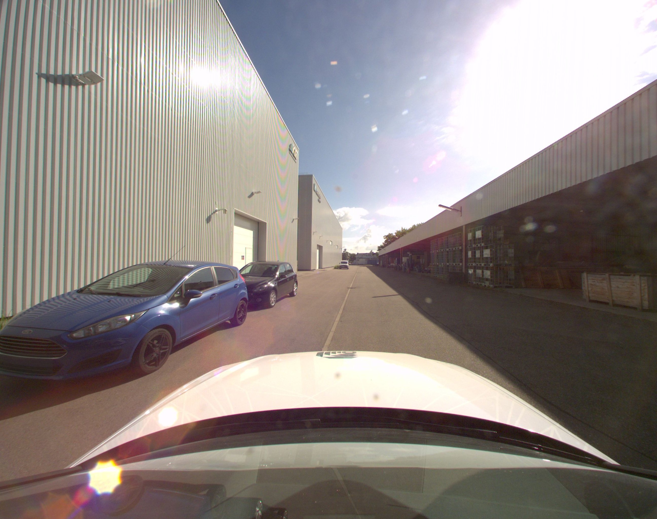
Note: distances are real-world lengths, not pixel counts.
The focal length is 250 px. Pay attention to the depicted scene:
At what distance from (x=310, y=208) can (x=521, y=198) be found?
1157 inches

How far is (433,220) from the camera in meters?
23.7

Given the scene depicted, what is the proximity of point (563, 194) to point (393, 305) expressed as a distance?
13.5m

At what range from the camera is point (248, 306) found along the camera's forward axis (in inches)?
236

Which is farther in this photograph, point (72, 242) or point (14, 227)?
point (72, 242)

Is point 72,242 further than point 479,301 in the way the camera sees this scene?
No

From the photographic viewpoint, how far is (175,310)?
12.0 feet

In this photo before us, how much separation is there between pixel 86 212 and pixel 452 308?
35.5 ft

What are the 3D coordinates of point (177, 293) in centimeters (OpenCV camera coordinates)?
(-238, 54, 376)

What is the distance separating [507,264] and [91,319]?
16611mm

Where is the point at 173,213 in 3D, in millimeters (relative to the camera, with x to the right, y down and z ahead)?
(-6315, -1742, 9719)

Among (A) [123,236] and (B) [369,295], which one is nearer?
(A) [123,236]

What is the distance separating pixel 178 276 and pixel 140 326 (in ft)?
7.19

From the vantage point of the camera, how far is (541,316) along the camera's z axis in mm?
6485

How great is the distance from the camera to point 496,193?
497 inches

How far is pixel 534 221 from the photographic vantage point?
71.0ft

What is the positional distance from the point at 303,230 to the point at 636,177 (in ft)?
105

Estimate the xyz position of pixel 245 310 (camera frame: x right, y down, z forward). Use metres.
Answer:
(-2.10, 1.24, 5.90)

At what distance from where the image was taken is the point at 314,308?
828 cm

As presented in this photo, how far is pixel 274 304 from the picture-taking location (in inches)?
316

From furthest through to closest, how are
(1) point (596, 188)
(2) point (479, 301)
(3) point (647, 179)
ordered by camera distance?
(1) point (596, 188)
(3) point (647, 179)
(2) point (479, 301)

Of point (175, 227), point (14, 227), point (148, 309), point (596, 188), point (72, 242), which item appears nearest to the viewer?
point (148, 309)

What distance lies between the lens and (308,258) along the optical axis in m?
37.1
